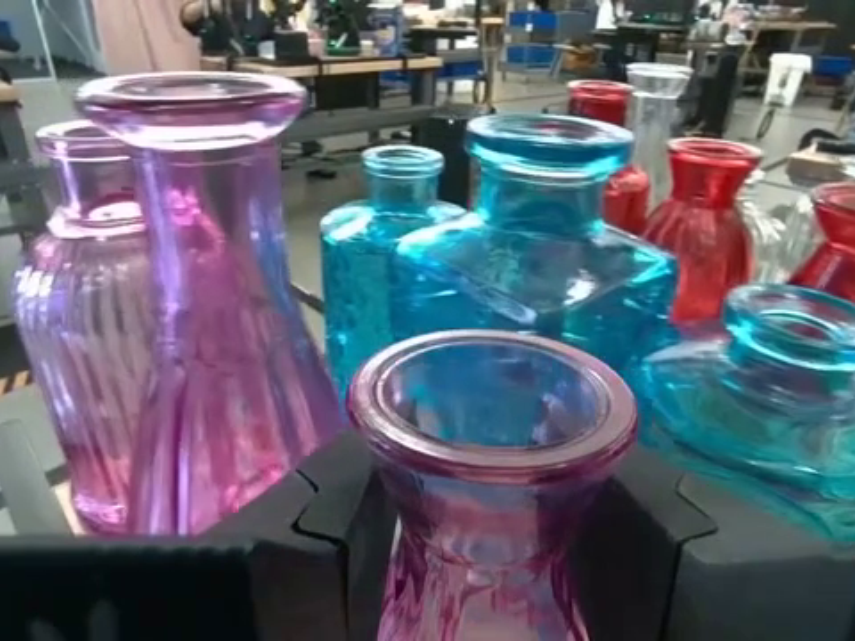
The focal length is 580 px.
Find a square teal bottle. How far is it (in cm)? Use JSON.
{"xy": [366, 225], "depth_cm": 20.8}
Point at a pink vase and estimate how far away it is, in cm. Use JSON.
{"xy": [239, 410], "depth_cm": 11.5}
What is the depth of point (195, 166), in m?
0.092
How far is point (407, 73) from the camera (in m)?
3.584
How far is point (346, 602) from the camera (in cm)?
6.3
